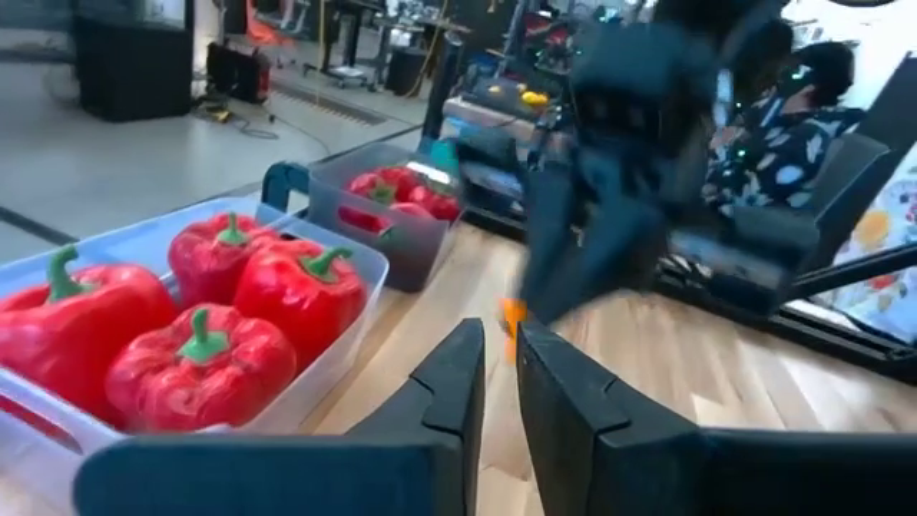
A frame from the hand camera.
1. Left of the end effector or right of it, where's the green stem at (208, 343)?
left
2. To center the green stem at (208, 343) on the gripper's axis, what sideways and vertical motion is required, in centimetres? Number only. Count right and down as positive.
-12.3, 4.9
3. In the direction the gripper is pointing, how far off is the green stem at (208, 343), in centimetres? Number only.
8.4
